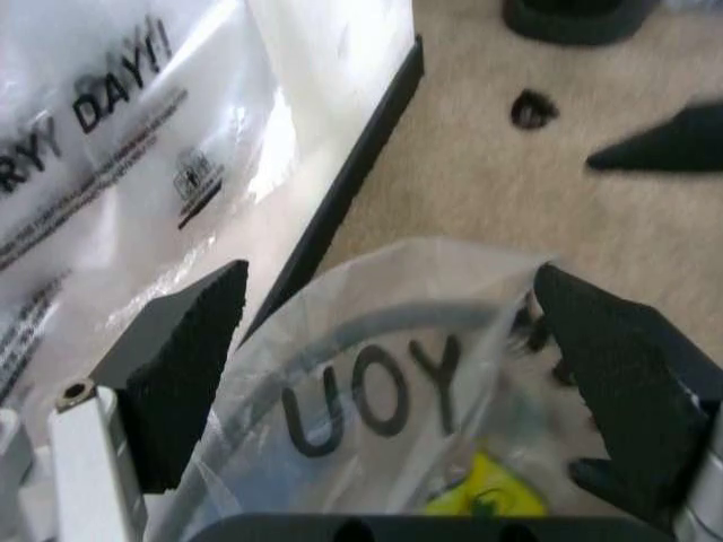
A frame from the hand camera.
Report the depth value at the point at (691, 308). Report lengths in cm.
approximately 38 cm
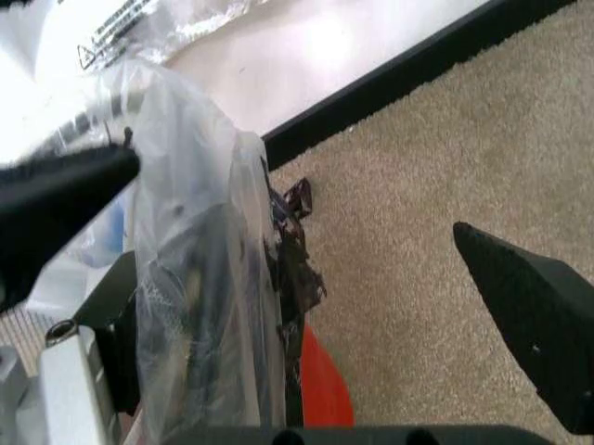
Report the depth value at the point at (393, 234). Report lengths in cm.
approximately 36 cm
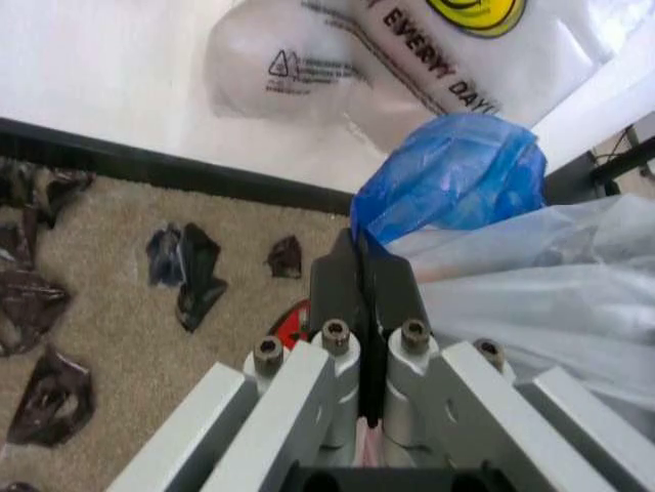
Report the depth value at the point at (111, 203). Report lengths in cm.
approximately 40 cm
